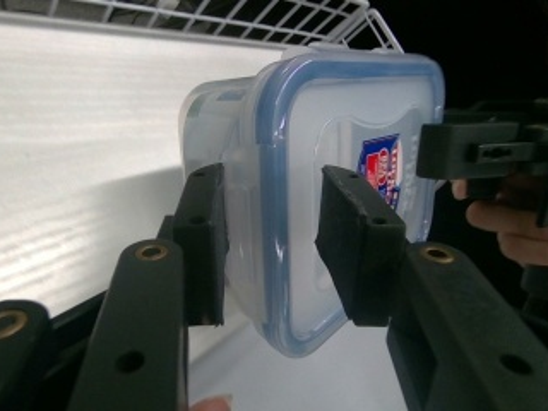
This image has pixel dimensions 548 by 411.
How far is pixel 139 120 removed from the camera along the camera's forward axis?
31.8cm

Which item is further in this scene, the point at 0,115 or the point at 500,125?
the point at 0,115

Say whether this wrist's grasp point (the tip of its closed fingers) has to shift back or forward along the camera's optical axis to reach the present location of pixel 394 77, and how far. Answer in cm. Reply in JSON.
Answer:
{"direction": "forward", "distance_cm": 4.6}

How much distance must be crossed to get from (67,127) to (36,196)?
5.8 centimetres

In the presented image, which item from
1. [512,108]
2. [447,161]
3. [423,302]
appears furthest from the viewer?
[512,108]

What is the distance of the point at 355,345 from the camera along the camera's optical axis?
50.9cm

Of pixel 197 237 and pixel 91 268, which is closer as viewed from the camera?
pixel 197 237

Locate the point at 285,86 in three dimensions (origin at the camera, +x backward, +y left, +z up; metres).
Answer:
(-0.103, -0.003, 0.033)

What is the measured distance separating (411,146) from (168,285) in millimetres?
149

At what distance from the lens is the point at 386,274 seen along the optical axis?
83 mm

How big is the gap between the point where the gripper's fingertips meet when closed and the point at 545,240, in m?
0.175

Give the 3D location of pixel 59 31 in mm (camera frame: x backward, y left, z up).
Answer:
(-272, 166, 134)

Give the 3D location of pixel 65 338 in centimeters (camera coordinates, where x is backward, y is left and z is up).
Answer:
(-6.4, 3.8, -2.4)

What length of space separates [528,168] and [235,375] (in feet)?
1.014

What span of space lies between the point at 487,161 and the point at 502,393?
0.436 feet

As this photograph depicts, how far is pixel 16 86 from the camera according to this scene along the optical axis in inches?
10.05

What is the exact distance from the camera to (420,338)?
7.3 centimetres

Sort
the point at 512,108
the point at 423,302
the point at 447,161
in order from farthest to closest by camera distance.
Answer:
1. the point at 512,108
2. the point at 447,161
3. the point at 423,302

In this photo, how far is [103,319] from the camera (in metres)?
0.054

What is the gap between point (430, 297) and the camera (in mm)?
63

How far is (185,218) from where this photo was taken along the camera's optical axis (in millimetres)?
81

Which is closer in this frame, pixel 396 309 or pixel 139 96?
pixel 396 309

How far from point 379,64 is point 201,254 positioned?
108mm

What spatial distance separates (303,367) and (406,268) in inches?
15.61

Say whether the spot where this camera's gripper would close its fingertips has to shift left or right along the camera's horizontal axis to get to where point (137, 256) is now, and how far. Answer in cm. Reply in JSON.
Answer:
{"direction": "left", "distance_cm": 2.9}

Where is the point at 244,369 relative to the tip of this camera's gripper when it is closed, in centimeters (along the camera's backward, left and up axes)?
(-26.3, 3.3, -16.0)

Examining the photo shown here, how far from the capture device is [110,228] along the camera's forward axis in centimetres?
30.4
